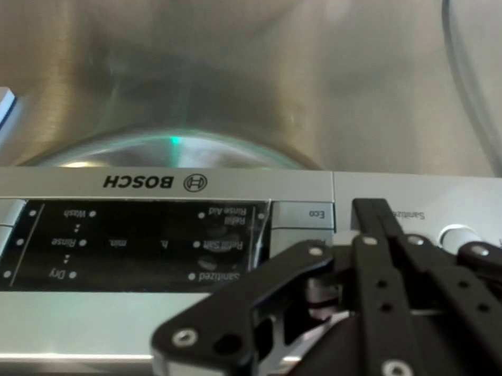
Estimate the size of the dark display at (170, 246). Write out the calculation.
Real size ≈ 11.5 cm
Opposite edges: (7, 245), (260, 247)
Size in the image = √((260 − 7)² + (247 − 245)²) = 253 px
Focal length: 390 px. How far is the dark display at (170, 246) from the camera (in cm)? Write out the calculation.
Depth = focal length × real size / size in the image = 390 × 11.5 / 253 = 17.7 cm
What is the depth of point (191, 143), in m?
0.242
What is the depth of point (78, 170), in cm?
19.9
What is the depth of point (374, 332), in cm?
7.8
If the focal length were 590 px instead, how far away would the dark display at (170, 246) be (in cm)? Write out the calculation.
Depth = focal length × real size / size in the image = 590 × 11.5 / 253 = 26.8 cm
